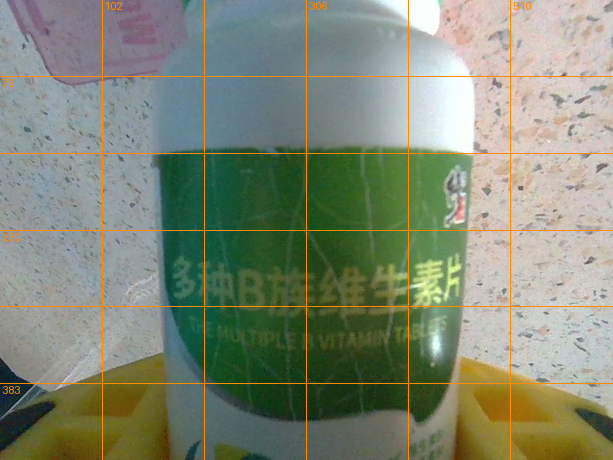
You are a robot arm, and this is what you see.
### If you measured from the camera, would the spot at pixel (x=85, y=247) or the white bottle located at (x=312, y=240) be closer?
The white bottle located at (x=312, y=240), by the look of it.

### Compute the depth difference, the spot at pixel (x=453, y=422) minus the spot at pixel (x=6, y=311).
Just about -0.293 m.

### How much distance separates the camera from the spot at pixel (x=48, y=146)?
Somewhere near 0.171 m.

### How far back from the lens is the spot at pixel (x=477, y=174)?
Roughly 0.106 m from the viewpoint.

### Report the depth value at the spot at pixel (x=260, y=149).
The depth is 0.046 m.

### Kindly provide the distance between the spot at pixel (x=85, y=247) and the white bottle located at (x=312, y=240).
0.215 m

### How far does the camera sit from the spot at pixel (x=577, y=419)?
0.059 m.

